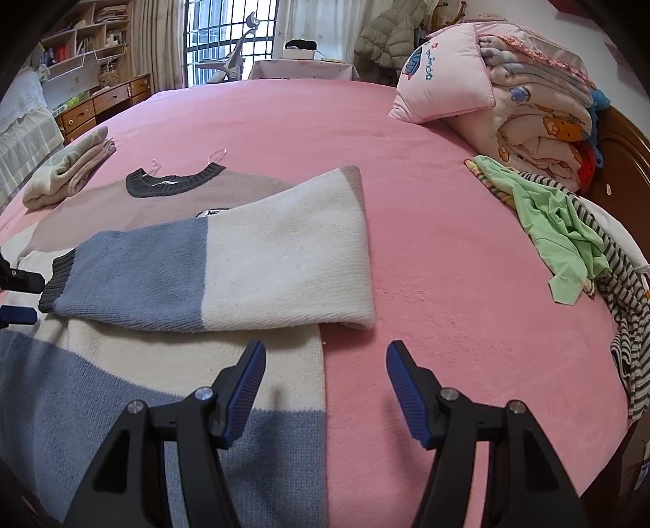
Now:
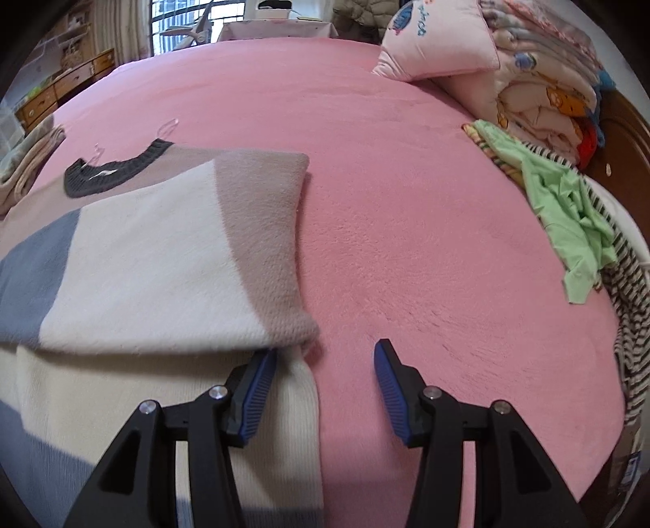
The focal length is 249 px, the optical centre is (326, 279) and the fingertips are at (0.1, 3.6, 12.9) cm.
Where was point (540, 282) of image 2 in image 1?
[529, 287]
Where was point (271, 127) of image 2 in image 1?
[302, 162]
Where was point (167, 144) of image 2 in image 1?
[221, 168]
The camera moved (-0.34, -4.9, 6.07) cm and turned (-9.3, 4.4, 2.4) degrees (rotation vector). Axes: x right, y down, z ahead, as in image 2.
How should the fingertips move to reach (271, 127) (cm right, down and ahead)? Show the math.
In image 1: (302, 162)
Lens distortion: too large to triangulate
Depth by eye ≈ 24.8 cm
Right of the camera ≈ -6.5 cm
Down from the camera ≈ -17.9 cm
From the fingertips = (right, down, depth) − fingertips = (-6.5, -17.9, 24.8) − (0.1, 3.6, 12.9) = (-6.6, -21.5, 11.9) cm
Between the fingers? no
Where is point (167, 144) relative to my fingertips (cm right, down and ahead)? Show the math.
In image 1: (221, 168)
Lens distortion: too large to triangulate
Depth by eye ≈ 19.9 cm
Right of the camera ≈ -17.1 cm
Down from the camera ≈ -14.5 cm
From the fingertips = (right, down, depth) − fingertips = (-17.1, -14.5, 19.9) − (0.1, 3.6, 12.9) = (-17.2, -18.1, 7.0) cm
Between the fingers? no
